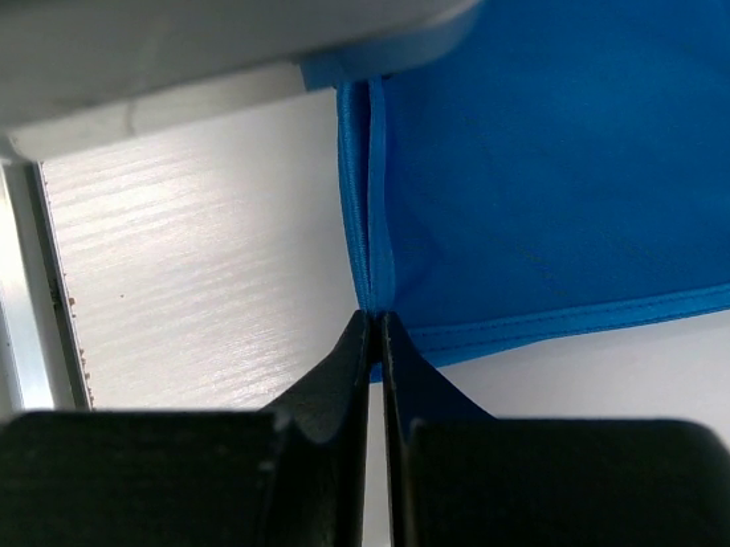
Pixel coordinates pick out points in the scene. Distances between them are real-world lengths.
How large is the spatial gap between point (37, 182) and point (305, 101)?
92 mm

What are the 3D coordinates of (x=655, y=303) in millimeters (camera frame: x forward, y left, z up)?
(171, -98, -10)

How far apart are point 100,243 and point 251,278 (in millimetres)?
50

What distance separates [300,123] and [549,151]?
0.09 m

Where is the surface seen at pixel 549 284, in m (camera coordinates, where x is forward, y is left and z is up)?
(0.172, -0.062, -0.003)

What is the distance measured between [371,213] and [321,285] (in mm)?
29

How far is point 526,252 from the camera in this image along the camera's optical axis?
174mm

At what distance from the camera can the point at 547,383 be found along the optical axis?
0.552 feet

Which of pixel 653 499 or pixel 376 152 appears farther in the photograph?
pixel 376 152

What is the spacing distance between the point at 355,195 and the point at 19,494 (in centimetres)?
14.3

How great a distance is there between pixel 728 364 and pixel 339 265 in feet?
0.45

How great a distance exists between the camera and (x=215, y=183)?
0.17m

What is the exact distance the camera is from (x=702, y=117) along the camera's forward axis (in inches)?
7.23

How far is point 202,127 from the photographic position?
177 millimetres

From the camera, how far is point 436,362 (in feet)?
0.54

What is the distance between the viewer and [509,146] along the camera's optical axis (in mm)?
181

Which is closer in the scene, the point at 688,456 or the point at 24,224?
the point at 688,456

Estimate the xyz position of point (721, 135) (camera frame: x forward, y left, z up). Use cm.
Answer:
(18.3, -13.0, 5.0)

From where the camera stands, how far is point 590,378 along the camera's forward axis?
6.65 inches

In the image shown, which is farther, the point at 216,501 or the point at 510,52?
the point at 510,52

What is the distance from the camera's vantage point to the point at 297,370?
0.545 feet
